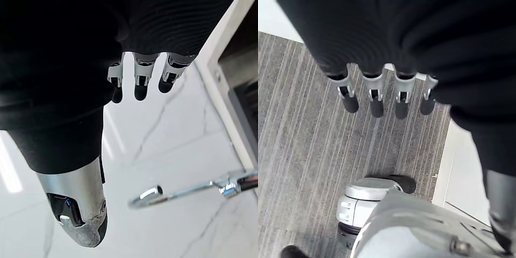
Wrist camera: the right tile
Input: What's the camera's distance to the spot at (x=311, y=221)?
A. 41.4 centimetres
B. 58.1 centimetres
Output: B. 58.1 centimetres
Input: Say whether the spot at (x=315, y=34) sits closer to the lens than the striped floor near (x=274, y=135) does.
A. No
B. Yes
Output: B. Yes
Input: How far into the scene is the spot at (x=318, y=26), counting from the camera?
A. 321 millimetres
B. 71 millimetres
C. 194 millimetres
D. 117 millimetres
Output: B. 71 millimetres
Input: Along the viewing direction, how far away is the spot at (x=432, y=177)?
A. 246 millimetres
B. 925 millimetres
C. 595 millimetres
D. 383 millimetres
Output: C. 595 millimetres
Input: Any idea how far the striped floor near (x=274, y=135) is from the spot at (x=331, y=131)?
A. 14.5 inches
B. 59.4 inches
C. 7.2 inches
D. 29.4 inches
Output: C. 7.2 inches
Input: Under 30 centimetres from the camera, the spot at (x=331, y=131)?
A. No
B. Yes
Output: A. No
